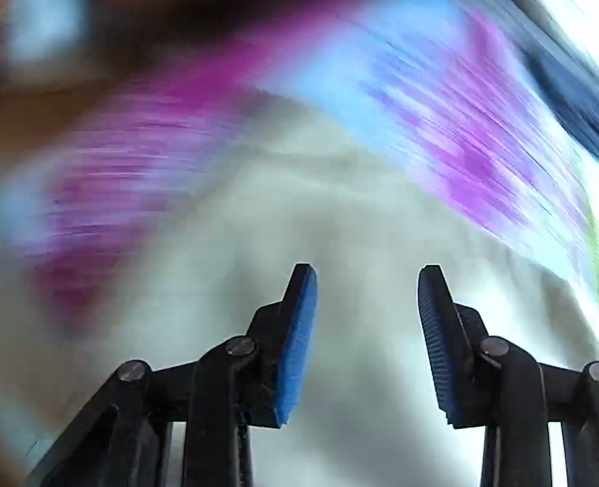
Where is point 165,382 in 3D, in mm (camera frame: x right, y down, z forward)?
(-32, 32, 77)

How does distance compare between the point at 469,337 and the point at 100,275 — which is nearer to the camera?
the point at 469,337

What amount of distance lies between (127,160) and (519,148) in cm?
37.9

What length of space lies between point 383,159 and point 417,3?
0.441 meters

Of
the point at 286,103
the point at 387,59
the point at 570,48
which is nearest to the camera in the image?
the point at 286,103

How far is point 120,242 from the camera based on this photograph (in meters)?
0.179

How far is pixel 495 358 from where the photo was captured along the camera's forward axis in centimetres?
7.0

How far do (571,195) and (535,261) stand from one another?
169 millimetres

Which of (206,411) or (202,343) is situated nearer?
(206,411)

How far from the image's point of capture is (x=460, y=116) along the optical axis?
32.7 cm

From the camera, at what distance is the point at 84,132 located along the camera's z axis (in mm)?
202

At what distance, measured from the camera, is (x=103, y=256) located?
0.176 meters

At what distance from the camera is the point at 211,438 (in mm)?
59

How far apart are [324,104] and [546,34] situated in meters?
1.196

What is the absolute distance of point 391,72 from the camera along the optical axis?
0.321 m

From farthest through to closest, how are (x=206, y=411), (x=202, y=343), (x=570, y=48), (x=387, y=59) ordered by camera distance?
(x=570, y=48) → (x=387, y=59) → (x=202, y=343) → (x=206, y=411)

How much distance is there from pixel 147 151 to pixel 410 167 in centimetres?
17.9

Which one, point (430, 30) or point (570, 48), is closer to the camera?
point (430, 30)

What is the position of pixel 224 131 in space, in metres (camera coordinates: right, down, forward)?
(-0.048, -0.068, 0.219)

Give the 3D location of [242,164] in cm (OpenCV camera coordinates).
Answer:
(-3.4, -4.5, 21.0)

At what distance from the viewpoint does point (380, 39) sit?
363 millimetres

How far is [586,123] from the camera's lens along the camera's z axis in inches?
18.31

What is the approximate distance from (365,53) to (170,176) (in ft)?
0.798
